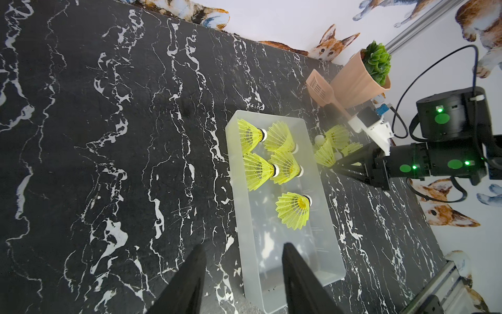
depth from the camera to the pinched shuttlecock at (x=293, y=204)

33.1 centimetres

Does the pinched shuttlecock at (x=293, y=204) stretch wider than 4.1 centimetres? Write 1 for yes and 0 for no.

1

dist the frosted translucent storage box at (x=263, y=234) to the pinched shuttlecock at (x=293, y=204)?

7.6 centimetres

